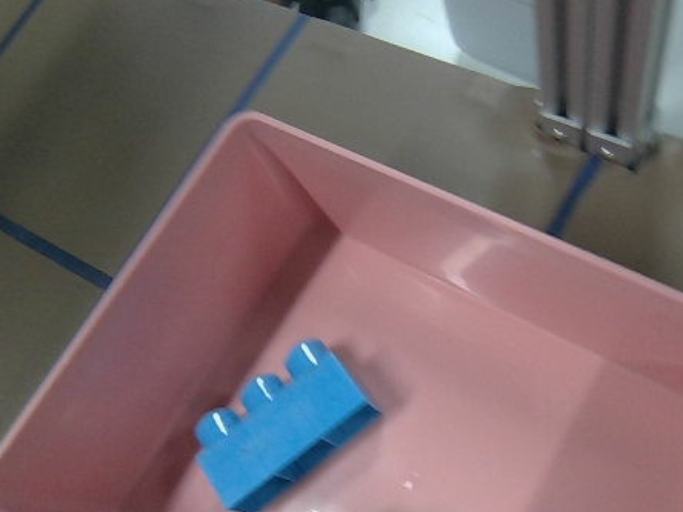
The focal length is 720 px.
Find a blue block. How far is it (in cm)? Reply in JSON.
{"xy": [254, 455], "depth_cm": 38.6}
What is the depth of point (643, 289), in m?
0.300
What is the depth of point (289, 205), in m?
0.437
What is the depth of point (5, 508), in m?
0.354
